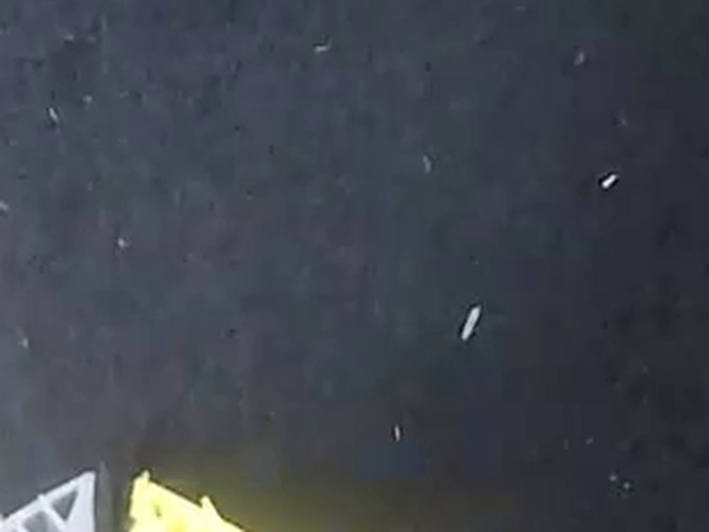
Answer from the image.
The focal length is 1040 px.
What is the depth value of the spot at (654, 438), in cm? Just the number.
13.9
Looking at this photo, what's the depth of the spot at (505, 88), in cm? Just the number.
14.3
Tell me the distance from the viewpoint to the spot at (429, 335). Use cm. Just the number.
13.7
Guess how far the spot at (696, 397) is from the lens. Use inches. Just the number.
5.5
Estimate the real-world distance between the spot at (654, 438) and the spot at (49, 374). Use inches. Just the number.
3.1
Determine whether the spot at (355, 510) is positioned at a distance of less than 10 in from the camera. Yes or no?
yes
